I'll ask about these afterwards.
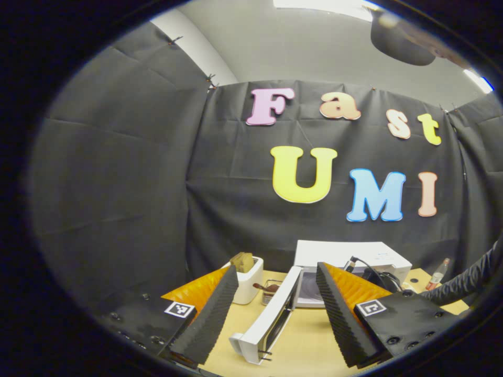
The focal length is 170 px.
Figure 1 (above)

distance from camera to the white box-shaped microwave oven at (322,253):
550 mm.
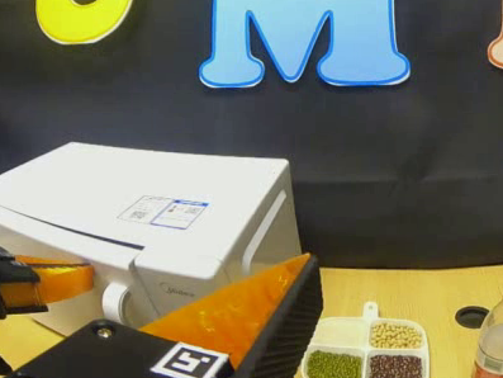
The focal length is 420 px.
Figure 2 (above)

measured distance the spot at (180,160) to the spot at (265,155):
142 mm.
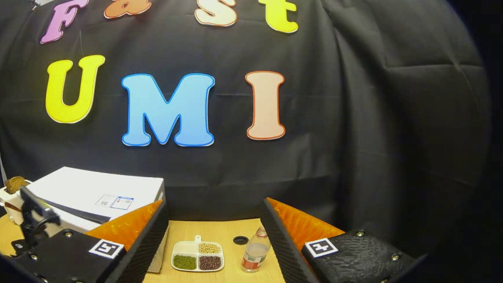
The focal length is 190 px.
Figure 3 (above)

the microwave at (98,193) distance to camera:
338 mm.
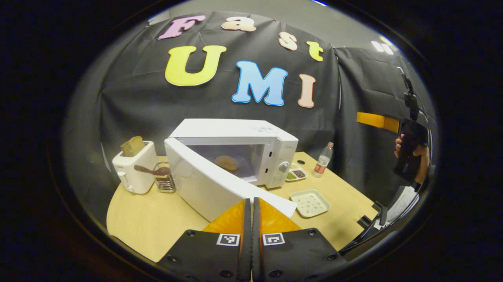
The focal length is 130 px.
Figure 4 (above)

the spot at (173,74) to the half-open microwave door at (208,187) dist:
690 mm.
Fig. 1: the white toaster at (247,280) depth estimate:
510 mm.
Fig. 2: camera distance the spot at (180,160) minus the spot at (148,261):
239 mm.
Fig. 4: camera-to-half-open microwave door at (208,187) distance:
195 mm.
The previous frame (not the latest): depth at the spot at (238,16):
602 mm.
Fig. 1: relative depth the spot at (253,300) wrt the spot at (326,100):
-310 mm.
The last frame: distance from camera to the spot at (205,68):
545 mm.
